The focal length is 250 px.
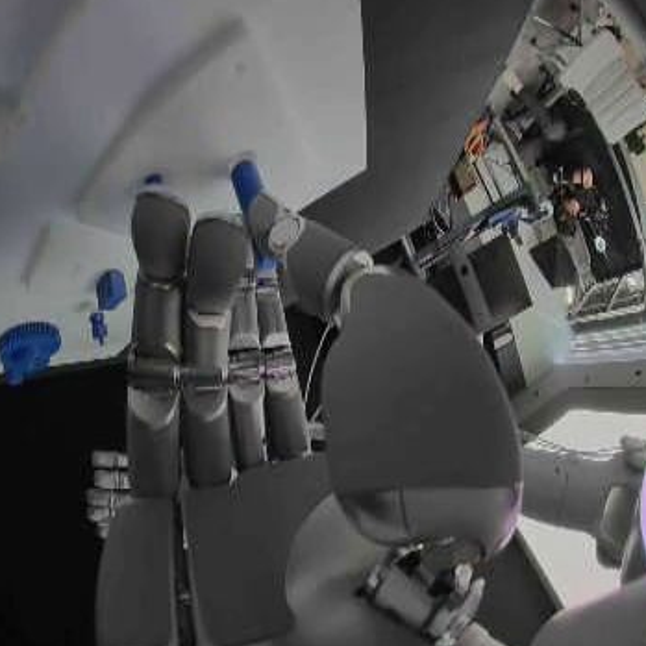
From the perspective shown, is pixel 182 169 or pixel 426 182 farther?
pixel 426 182

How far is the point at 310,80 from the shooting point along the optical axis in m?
0.10

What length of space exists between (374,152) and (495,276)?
0.98 m

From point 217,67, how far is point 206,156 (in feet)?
0.14

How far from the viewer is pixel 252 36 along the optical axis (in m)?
0.07

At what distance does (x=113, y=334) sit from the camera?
22.6 centimetres

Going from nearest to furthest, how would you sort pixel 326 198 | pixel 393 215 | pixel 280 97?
1. pixel 280 97
2. pixel 326 198
3. pixel 393 215

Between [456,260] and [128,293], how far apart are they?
1.12m

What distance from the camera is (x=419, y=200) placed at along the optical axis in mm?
379

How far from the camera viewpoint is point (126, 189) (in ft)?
0.32

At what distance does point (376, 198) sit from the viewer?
0.30 m

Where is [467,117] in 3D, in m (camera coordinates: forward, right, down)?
(0.201, 0.154, -0.170)

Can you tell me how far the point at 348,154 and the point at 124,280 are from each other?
0.651ft

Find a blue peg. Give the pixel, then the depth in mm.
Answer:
[247,180], 120 mm

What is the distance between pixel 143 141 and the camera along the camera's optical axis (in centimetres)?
8.2

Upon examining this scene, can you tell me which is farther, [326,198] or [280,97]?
[326,198]

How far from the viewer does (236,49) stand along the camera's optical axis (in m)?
0.07

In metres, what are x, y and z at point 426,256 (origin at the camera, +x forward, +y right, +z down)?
(1.053, 0.468, -0.237)
